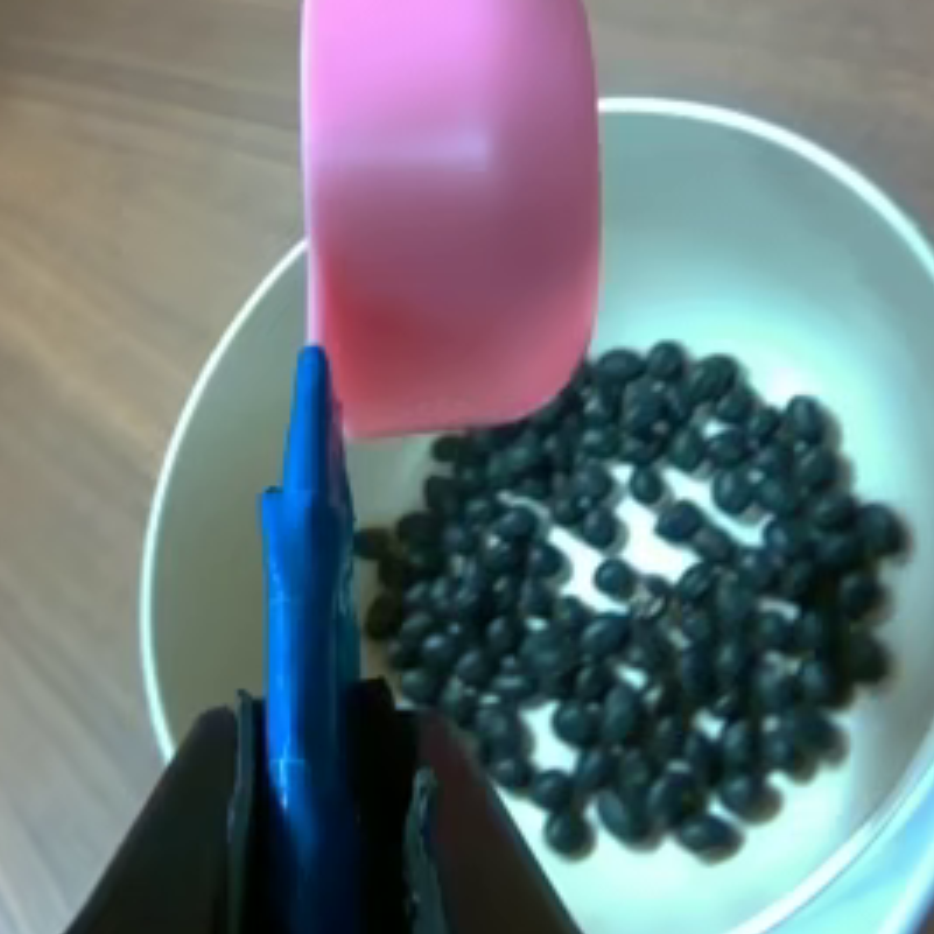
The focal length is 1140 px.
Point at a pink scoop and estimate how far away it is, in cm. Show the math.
Location: (453, 183)
Edge pixels: (306, 169), (596, 169)
Span in the image = 596 - 306 = 290 px
True span: about 3.2 cm
Distance = focal length * true span / span in the image = 1140 * 3.2 / 290 = 12.6 cm
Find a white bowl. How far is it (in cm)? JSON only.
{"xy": [771, 264], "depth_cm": 23.0}
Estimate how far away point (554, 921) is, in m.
0.061
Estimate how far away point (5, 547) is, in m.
0.447
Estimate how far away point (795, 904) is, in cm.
15.0
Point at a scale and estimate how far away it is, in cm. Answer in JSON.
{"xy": [879, 907], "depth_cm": 21.3}
